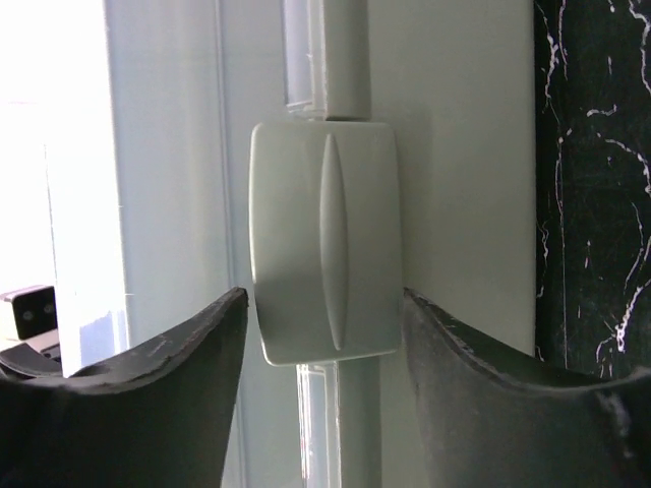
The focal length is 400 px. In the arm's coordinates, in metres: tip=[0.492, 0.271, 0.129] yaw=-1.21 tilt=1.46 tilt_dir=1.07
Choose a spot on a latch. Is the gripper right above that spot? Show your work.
Latch: at (323, 254)
Going straight down, the gripper lands at: (324, 300)
Error right in the picture ≈ 0.005 m
Error up in the picture ≈ 0.017 m
Picture right, in the arm's axes = (cos(yaw), sin(yaw)) = (cos(-1.21), sin(-1.21)) = (0.353, -0.936)
Picture up, in the arm's axes = (-sin(yaw), cos(yaw)) = (0.936, 0.353)
Move = error right × picture right + error up × picture up = 0.005 × (0.353, -0.936) + 0.017 × (0.936, 0.353) = (0.018, 0.001) m
Target = tip + move = (0.492, 0.271) + (0.018, 0.001) = (0.510, 0.272) m
Distance to move = √(0.018² + 0.001²) = 0.018 m
Lined up (within 0.02 m)? 0.018 < 0.02, so yes
